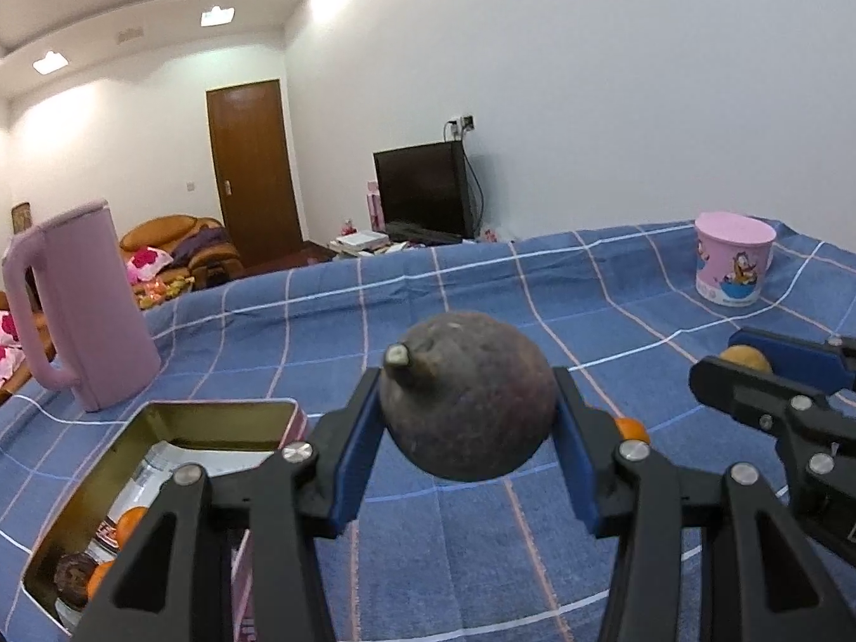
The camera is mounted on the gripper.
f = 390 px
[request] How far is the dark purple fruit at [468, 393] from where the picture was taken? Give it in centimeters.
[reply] 8.6
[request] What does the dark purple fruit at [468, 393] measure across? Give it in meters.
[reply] 0.046
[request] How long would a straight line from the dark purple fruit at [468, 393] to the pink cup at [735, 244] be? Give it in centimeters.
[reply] 37.8
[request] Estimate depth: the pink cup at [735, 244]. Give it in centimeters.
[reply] 33.2
